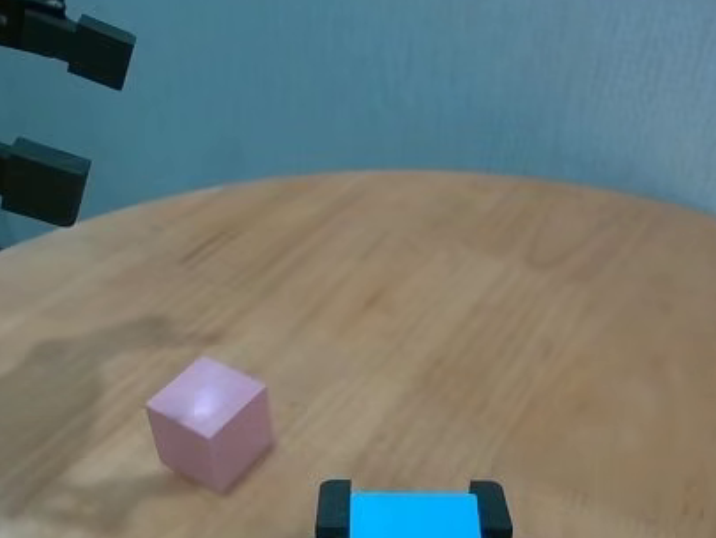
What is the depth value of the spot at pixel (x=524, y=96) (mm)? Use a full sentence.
The estimated depth of the spot at pixel (x=524, y=96) from the camera is 484 millimetres.
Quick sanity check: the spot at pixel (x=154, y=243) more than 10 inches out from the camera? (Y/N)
Y
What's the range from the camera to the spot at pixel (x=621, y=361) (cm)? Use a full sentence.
Looking through the camera, the spot at pixel (x=621, y=361) is about 30.3 centimetres away.
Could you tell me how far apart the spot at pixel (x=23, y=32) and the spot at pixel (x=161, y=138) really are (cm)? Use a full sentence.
Measured point to point, the spot at pixel (x=23, y=32) and the spot at pixel (x=161, y=138) are 66.0 centimetres apart.
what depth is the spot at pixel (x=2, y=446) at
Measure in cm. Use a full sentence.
Seen from the camera, the spot at pixel (x=2, y=446) lies at a depth of 25.9 centimetres.
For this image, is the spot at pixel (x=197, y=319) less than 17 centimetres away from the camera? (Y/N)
N
